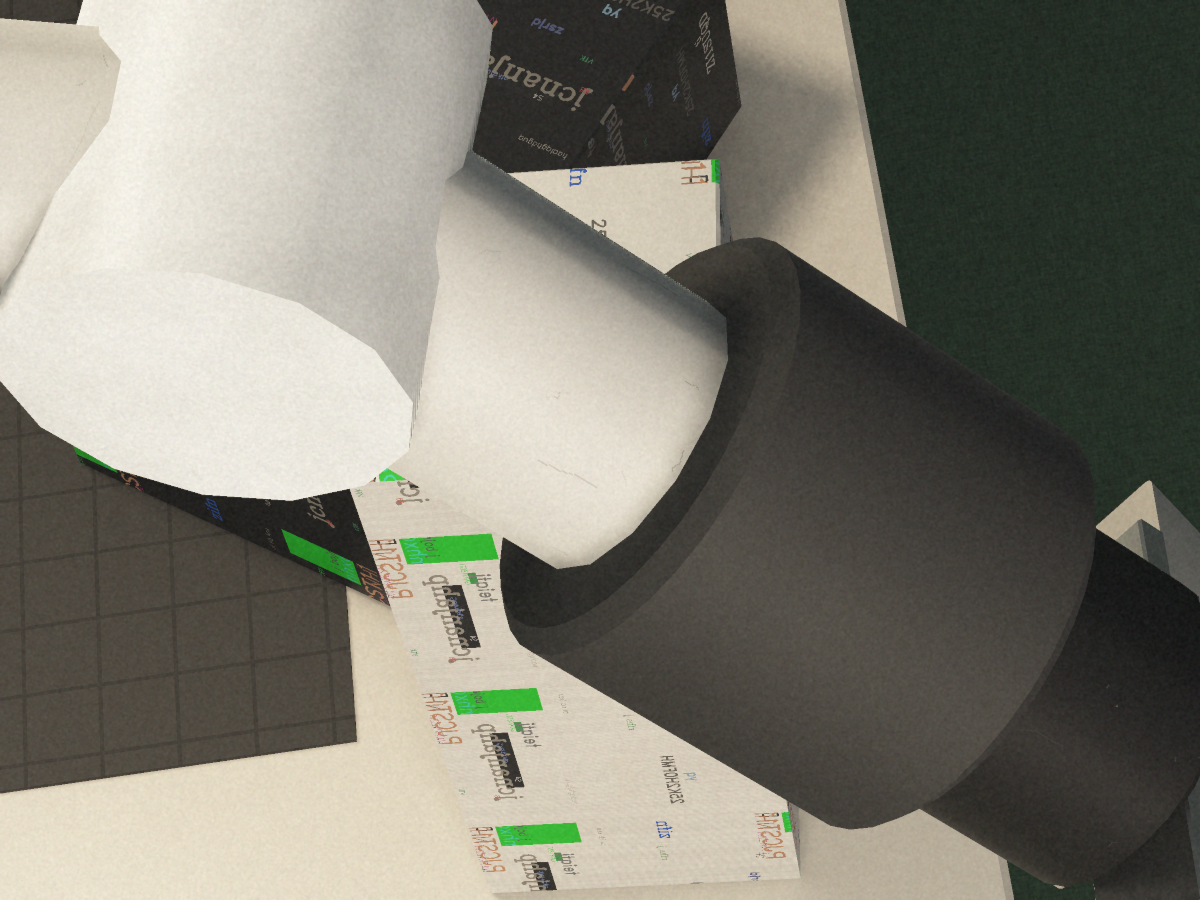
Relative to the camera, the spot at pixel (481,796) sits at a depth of 2.8 feet.
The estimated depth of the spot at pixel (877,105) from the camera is 7.1 feet.
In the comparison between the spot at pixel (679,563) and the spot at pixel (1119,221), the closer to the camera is the spot at pixel (679,563).
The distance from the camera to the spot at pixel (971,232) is 6.9 feet.
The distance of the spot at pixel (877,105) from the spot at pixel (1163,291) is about 0.7 feet.
